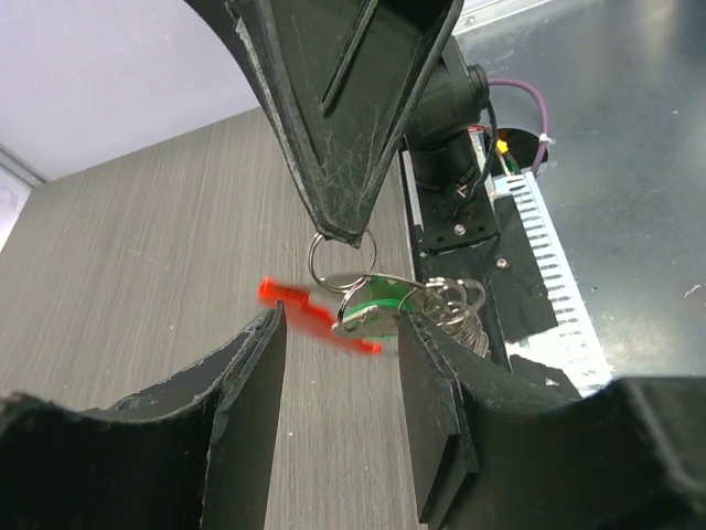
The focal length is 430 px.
- Any idea how far pixel <142, 440> is from pixel <439, 425>? Use centimeters. Answer in a sentence.
- Going straight from pixel <142, 440> to pixel <439, 425> covers 5.9 cm.
- So how far away from us is pixel <496, 226> in this picture? Use centimeters. Answer in a sentence.
- From the viewpoint of this photo, pixel <496, 226> is 41.2 cm away.
- Pixel <610, 66> is how far from the camera? Use centimeters. Answer in a sentence.
- Measured from the camera, pixel <610, 66> is 47.2 cm away.
- What's the camera depth reading for pixel <137, 210>? Use centimeters. Answer in a sentence.
- Pixel <137, 210> has a depth from the camera of 65.1 cm.
- camera to pixel <439, 425> longer than camera to pixel <306, 167>? Answer yes or no.
- no
